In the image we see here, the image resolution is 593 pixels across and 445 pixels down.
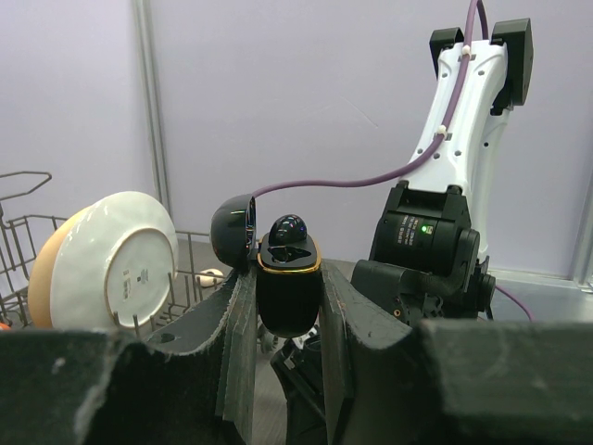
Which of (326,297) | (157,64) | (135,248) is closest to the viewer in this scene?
(326,297)

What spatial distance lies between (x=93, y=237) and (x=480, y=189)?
452 millimetres

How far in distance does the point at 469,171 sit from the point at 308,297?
261 millimetres

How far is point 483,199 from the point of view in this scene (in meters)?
0.451

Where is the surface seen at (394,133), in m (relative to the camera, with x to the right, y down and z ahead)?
(0.207, -0.193, 0.776)

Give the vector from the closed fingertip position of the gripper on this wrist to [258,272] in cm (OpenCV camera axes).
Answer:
(-1.0, -0.1, -2.0)

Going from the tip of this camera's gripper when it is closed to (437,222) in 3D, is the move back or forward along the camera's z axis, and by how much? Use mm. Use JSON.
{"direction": "forward", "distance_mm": 154}

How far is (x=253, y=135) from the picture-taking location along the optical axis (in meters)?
0.888

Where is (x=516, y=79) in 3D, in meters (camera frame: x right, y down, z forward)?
(0.233, -0.155, 0.383)

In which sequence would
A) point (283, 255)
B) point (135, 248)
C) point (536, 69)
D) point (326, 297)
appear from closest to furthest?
point (326, 297), point (283, 255), point (135, 248), point (536, 69)

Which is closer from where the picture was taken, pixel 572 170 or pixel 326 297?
pixel 326 297

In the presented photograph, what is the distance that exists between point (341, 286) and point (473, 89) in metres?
0.313

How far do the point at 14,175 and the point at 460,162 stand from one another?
30.16 inches

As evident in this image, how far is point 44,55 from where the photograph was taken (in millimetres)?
701

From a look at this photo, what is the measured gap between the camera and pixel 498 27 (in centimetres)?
35.4

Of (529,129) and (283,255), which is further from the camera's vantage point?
(529,129)

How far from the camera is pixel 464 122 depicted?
332mm

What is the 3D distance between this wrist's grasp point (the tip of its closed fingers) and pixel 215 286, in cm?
61.4

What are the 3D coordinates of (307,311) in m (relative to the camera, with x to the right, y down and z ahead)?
(0.004, 0.032, 0.133)

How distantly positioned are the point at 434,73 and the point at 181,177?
0.678 m

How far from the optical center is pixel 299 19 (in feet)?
2.538

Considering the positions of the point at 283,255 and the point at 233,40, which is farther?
the point at 233,40

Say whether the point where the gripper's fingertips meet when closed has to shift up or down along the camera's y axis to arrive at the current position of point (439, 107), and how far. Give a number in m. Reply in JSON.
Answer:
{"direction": "up", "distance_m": 0.132}

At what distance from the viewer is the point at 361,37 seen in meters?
0.743

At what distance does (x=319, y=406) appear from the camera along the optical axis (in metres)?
0.319

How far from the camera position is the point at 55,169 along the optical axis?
29.22 inches

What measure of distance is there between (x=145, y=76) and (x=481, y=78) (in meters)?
0.844
